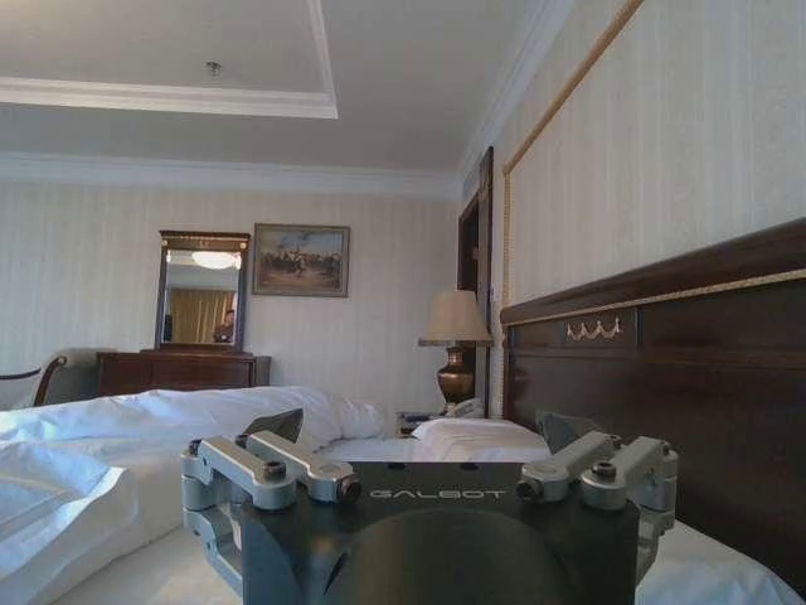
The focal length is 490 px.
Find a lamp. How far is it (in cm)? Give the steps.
Location: (455, 327)
Edge pixels: (438, 296), (471, 385)
Size in pixels = √((471 - 438)² + (385 - 296)²) = 95 px
Physical size ≈ 52.1 cm
Depth = focal length × physical size / size in pixels = 490 × 52.1 / 95 = 268.7 cm
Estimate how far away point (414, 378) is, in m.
3.885
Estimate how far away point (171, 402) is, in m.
1.235
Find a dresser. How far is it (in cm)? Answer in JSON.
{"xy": [124, 372], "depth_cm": 339.1}
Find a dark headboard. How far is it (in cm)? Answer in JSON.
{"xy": [681, 349], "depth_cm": 97.9}
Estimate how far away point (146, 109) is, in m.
3.064
